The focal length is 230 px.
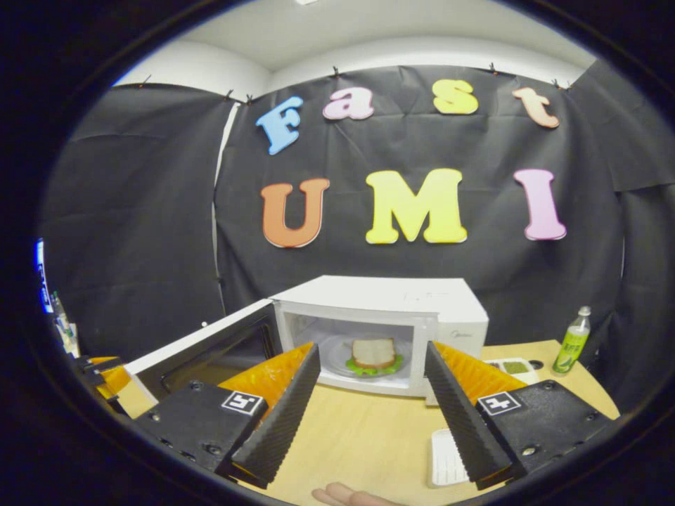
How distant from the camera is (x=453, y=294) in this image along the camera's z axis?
0.41 meters

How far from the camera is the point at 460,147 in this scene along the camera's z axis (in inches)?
24.62

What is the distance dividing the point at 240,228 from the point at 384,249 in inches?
23.28

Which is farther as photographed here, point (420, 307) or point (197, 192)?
point (197, 192)

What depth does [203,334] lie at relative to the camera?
0.27 m

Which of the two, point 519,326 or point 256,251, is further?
point 256,251

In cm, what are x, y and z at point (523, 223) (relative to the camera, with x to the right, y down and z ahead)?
(58.4, -11.2, 52.4)

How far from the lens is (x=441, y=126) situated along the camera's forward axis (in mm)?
643

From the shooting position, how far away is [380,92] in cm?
72.4

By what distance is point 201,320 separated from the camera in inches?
34.99

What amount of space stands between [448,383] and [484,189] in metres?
0.75

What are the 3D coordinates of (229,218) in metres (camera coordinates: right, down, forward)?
(-0.466, -0.167, 0.869)

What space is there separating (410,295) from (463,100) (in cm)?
85.5

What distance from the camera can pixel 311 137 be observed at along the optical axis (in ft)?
2.65

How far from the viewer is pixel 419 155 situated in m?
0.71

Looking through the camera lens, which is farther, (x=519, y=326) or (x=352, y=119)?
(x=352, y=119)

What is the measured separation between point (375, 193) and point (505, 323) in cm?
70.5

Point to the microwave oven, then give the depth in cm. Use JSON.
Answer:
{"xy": [449, 325], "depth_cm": 29.8}

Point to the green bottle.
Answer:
[570,343]
